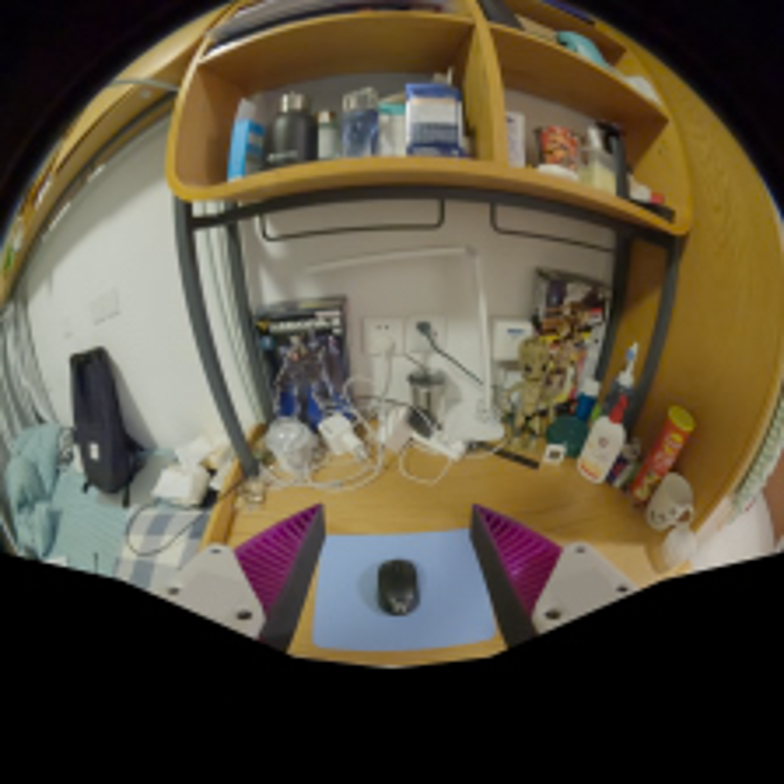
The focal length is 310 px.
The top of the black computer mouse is 5.3 centimetres above the tabletop.
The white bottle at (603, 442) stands 18.6 centimetres high.
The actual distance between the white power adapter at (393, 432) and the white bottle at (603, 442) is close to 43.2 centimetres.
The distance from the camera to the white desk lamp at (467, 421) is 70.8 centimetres.
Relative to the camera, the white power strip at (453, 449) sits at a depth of 61.5 centimetres.
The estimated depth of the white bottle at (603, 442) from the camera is 49.1 centimetres.
